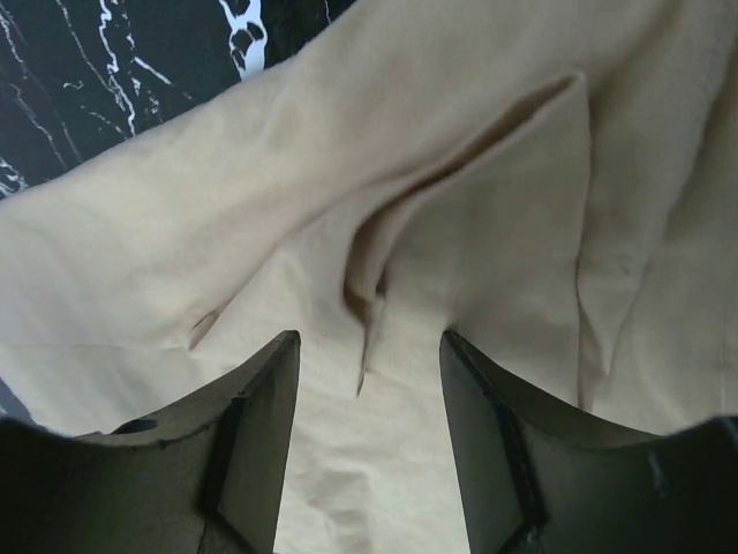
- if the hand moves 3 cm straight ahead, does it still fall short of the cloth near (509, 173)
Yes or no?
= no
- Identify whether the cloth near (509, 173) is left or right of the gripper in the image.
= right
